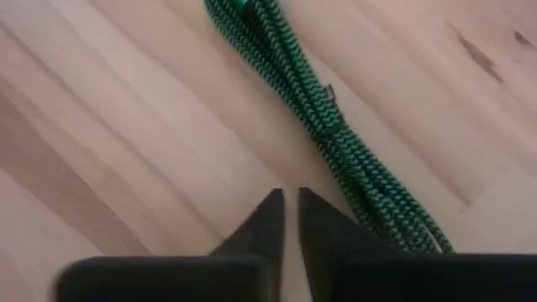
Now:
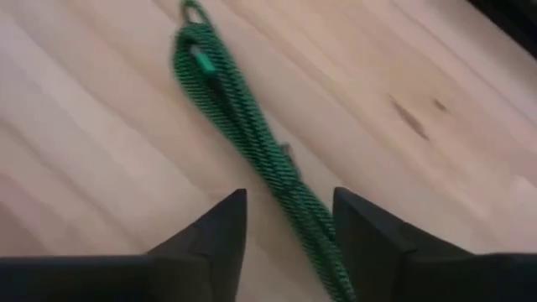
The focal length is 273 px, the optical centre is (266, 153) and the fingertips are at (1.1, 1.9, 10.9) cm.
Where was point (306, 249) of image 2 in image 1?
[348, 197]
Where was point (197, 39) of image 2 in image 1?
out of view
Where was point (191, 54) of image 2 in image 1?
out of view
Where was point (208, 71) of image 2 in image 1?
[242, 3]
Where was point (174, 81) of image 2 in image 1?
[211, 22]
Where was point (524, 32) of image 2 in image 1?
out of view
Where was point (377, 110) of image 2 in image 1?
[438, 46]
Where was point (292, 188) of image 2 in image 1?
[336, 131]
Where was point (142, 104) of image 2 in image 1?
[178, 48]
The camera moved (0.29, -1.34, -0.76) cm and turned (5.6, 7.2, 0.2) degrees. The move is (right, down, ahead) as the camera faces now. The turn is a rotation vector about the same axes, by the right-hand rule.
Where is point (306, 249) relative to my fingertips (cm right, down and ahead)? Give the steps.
Same point in image 1: (348, 197)
Lens distortion: small
Corrected for the turn = (348, 197) rotated by (-5.6, -7.2, -0.2) degrees = (313, 223)
Shift in y = 223 - 249 = -26 px
Pixels from centre = 223 - 153 = 70 px
Depth = (focal length * move down - pixels from centre * move ahead) / shift = (273 * (-1.34) - 70 * (-0.76)) / (-26) = (-365.82 - (-53.2)) / (-26) = -312.62 / (-26) = 12.0 cm
Right of the camera = (x - centre x) * depth / focal length = (306 - 266) * 12.0 / 273 = 1.8 cm
Down from the camera = (y - centre y) * depth / focal length = (249 - 153) * 12.0 / 273 = 4.2 cm
From the fingertips = (right, down, depth) - fingertips = (1.8, 4.2, 12.0) - (1.1, 1.9, 10.9) = (0.7, 2.3, 1.1) cm
Is that point where the fingertips would close? no
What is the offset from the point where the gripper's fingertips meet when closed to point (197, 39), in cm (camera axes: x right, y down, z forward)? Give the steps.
Same point in image 1: out of view, so can't triangulate
Depth by eye ~ 12.3 cm
Right of the camera = (x - centre x) * depth / focal length = (197 - 266) * 12.3 / 273 = -3.1 cm
Down from the camera = (y - centre y) * depth / focal length = (39 - 153) * 12.3 / 273 = -5.1 cm
From the fingertips = (right, down, depth) - fingertips = (-3.1, -5.1, 12.3) - (1.1, 1.9, 10.9) = (-4.2, -7.0, 1.4) cm
Is that point where the fingertips would close? no
